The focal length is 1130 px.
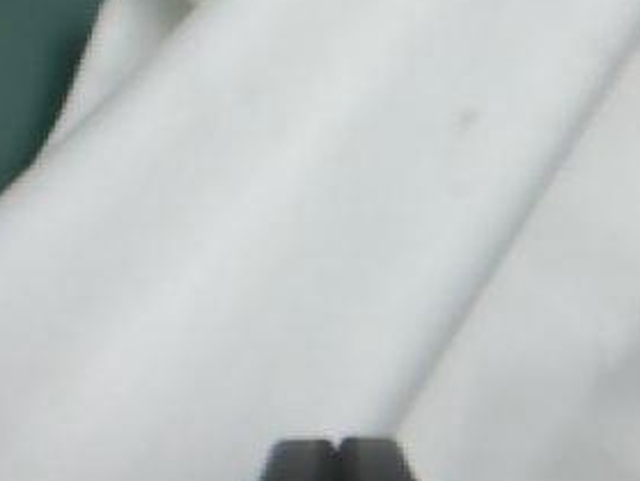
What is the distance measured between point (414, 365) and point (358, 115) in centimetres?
4.8

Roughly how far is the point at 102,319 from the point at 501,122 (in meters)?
0.094

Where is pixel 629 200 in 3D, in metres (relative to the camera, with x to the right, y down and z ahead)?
(0.068, -0.009, 0.247)

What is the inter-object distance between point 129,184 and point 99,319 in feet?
0.077

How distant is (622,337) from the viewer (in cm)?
23.7

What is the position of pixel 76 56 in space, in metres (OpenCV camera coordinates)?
(-0.041, -0.031, 0.191)

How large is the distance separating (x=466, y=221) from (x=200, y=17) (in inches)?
2.52

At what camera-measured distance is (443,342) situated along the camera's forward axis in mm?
215

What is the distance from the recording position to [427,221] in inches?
8.48

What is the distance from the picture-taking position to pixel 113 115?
0.623ft

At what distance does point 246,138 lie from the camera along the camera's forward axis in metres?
0.201

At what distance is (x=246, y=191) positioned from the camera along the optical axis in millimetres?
198

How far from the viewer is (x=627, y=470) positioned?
0.758ft

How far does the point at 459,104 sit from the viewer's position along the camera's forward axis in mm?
225

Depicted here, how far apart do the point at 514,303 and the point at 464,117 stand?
1.52 inches

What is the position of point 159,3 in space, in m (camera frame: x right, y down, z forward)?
(-0.028, -0.042, 0.200)

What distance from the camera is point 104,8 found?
19.4 centimetres

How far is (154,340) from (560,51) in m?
0.112
